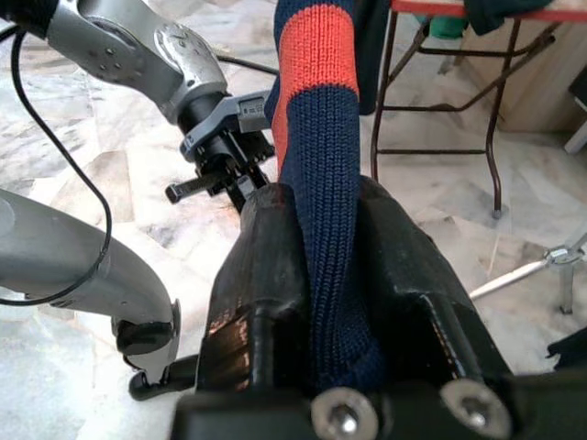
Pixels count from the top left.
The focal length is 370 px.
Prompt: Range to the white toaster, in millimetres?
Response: No white toaster visible.

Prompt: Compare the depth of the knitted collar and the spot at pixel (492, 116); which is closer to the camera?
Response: The knitted collar.

